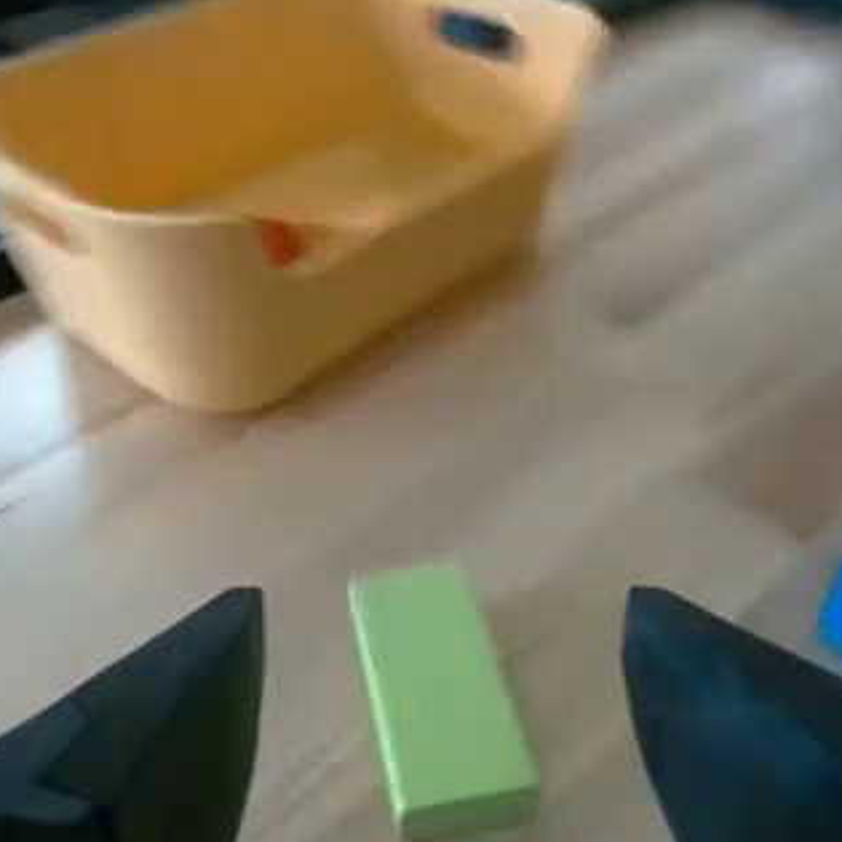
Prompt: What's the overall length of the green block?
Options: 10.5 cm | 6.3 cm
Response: 6.3 cm

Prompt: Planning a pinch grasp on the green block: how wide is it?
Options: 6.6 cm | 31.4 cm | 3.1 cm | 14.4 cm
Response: 3.1 cm

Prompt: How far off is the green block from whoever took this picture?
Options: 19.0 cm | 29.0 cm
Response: 19.0 cm

